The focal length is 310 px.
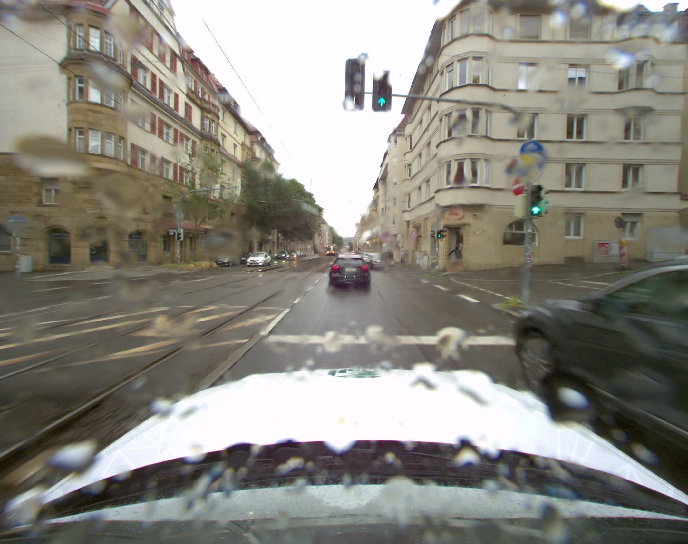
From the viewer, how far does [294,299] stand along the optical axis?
1002 cm

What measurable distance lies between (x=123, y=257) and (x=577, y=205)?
31555 mm

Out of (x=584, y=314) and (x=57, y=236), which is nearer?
(x=584, y=314)

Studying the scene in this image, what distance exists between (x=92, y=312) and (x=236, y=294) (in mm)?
3874

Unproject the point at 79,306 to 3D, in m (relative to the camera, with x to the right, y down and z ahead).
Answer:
(-6.70, 0.84, 8.14)

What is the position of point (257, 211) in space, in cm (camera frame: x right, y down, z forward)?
(-1112, -785, 4045)

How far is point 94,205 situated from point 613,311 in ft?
86.0

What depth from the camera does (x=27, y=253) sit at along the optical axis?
20969 mm

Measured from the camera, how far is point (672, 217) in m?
19.8

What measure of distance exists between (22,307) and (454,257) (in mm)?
21159

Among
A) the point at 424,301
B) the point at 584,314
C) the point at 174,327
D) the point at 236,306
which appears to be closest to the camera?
the point at 584,314

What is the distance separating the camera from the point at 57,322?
6346 mm

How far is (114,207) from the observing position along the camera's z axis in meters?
21.8

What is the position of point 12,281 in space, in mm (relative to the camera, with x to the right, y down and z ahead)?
(-16842, 430, 16303)

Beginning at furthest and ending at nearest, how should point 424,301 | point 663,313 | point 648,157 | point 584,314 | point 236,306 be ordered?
point 648,157, point 424,301, point 236,306, point 584,314, point 663,313

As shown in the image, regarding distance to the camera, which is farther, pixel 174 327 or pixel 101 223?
pixel 101 223

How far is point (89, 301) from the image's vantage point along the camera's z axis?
8.88 m

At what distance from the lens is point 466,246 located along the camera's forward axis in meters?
20.2

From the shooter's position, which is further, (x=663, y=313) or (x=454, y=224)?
(x=454, y=224)

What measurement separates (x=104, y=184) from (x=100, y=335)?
20370 millimetres

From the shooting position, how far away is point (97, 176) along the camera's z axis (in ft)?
66.4

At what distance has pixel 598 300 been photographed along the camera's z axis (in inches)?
101

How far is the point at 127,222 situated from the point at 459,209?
23.6 metres
